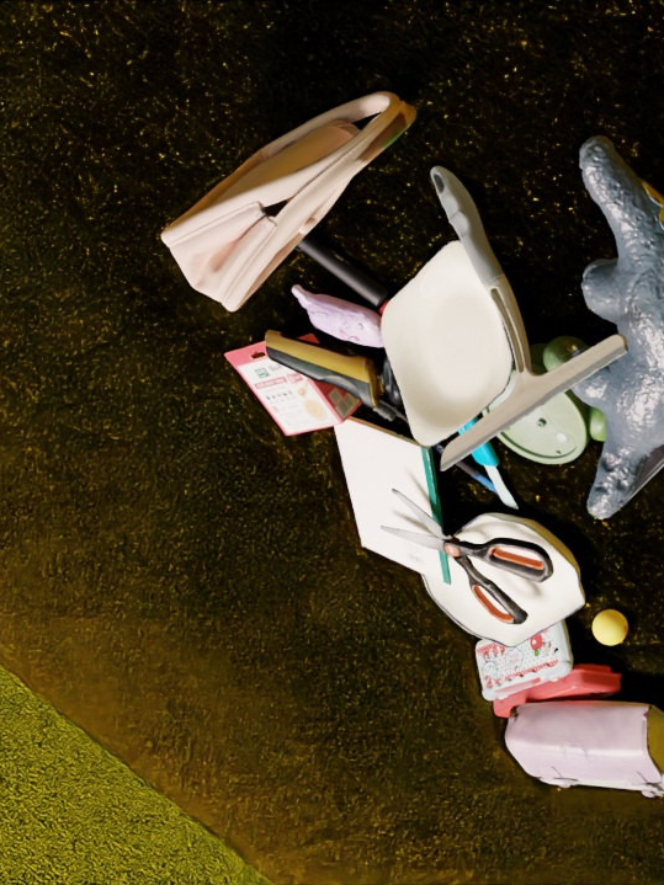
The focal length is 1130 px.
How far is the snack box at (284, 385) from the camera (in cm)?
130.5
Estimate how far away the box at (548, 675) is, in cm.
144.2
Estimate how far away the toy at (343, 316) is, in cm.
118.4
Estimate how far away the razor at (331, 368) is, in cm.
121.0
